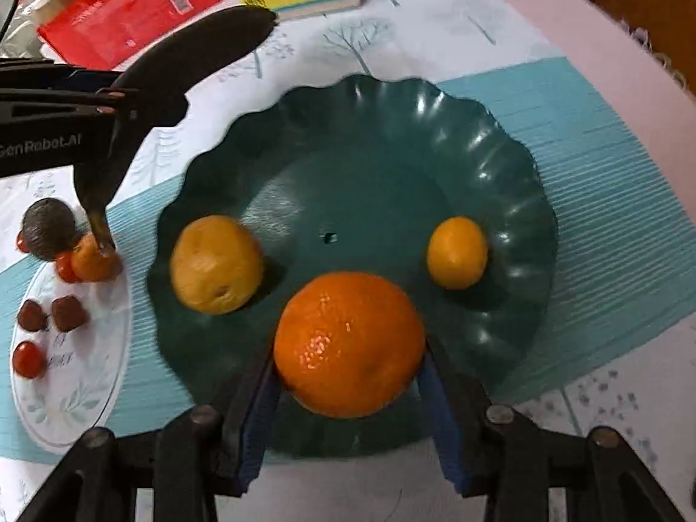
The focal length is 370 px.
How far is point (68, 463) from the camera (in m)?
0.05
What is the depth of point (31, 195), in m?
0.36
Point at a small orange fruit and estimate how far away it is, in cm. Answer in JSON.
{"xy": [349, 339], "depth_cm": 9.9}
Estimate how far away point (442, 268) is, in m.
0.17
